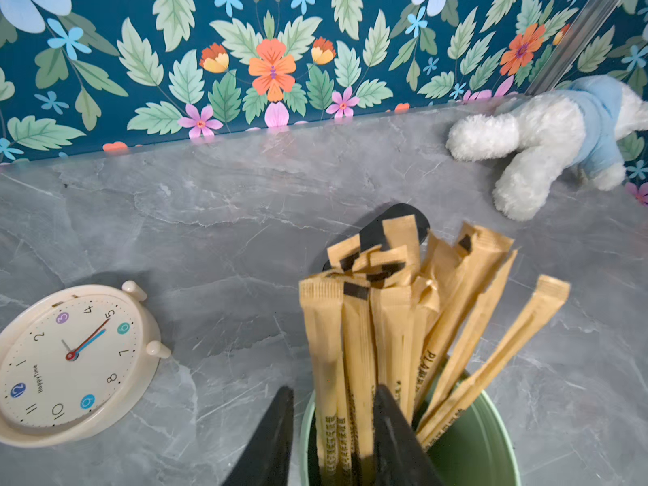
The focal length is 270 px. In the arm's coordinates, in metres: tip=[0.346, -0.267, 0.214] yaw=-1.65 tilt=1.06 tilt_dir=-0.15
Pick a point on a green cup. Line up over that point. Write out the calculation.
Green cup: at (472, 454)
Spot straight below the gripper: (313, 423)
Error right in the image ≈ 0.082 m
Error up in the image ≈ -0.019 m
Image right, in the arm's axes = (cos(yaw), sin(yaw)) = (cos(-1.65), sin(-1.65)) = (-0.079, -0.997)
Image up, in the arm's axes = (-sin(yaw), cos(yaw)) = (0.997, -0.079)
Move = error right * image right + error up * image up = 0.082 * (-0.079, -0.997) + (-0.019) * (0.997, -0.079) = (-0.025, -0.080) m
Goal = tip + move = (0.346, -0.267) + (-0.025, -0.080) = (0.321, -0.347) m
Length of the move = sqrt((-0.025)^2 + (-0.080)^2) = 0.084 m
Lined up to begin with (within 0.02 m)? 0.084 >= 0.02, so no
